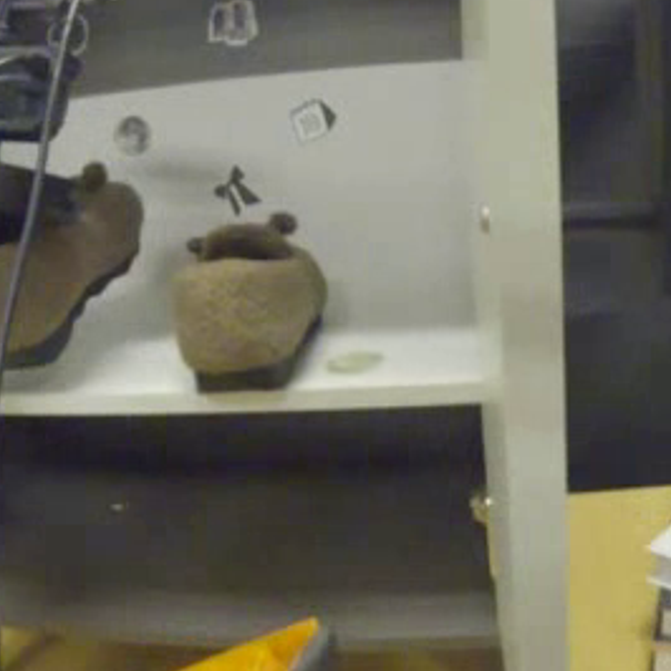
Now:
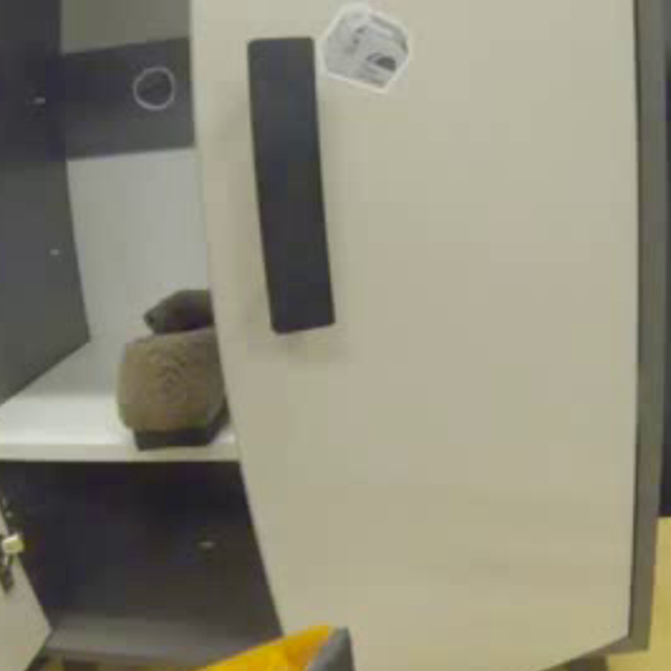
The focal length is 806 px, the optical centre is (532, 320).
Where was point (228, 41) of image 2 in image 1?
moved
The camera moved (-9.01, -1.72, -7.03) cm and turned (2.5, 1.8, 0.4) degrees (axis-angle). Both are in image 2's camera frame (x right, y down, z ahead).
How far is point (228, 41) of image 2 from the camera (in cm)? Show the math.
In image 1: it moved, so can't triangulate
Estimated depth ≈ 35.7 cm
